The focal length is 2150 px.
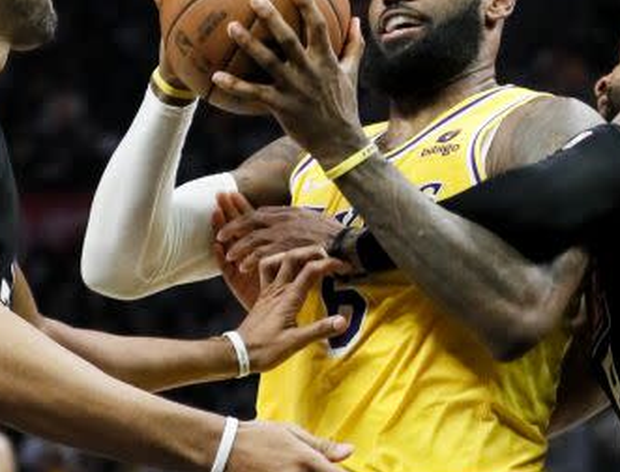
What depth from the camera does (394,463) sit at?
16.1 ft

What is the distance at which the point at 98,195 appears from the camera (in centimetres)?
567

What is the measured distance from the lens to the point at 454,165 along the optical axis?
16.9ft

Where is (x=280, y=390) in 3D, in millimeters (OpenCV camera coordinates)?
(-74, 381, 5293)

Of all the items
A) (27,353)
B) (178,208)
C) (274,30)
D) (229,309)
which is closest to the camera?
(27,353)

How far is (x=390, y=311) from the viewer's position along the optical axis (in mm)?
5094

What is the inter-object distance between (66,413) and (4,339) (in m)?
0.18

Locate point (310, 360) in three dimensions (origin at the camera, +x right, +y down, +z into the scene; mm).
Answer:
(0, 301, 5191)

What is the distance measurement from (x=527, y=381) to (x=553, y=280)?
372mm

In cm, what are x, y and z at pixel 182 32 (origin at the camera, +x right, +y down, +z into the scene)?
(-30, -47, 504)

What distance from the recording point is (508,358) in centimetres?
479

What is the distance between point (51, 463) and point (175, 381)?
50.0 ft

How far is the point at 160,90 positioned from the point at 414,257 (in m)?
0.97

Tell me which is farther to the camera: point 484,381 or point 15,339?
point 484,381

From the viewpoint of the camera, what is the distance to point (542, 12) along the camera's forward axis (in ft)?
81.9

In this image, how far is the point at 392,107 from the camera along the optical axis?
18.0 feet

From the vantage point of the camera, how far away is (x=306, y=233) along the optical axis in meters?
5.15

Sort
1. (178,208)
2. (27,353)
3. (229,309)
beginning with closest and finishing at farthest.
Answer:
1. (27,353)
2. (178,208)
3. (229,309)

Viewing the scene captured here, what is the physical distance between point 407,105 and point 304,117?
740 mm

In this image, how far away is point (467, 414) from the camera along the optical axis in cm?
495

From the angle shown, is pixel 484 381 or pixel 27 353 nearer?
pixel 27 353

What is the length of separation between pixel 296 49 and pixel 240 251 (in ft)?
2.38
